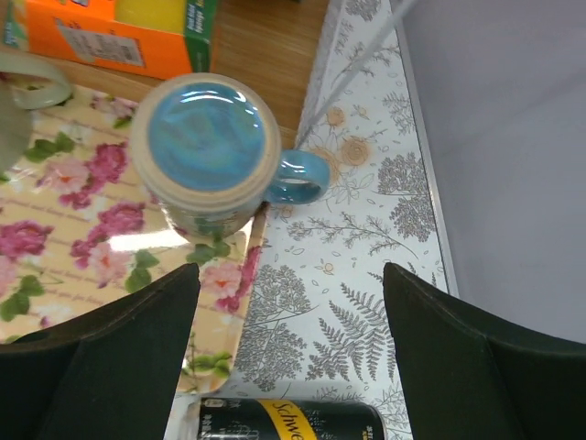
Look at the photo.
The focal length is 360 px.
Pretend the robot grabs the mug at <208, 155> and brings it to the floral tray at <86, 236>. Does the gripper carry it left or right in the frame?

left

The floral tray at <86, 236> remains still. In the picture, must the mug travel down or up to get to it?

down

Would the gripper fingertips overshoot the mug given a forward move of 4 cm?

No

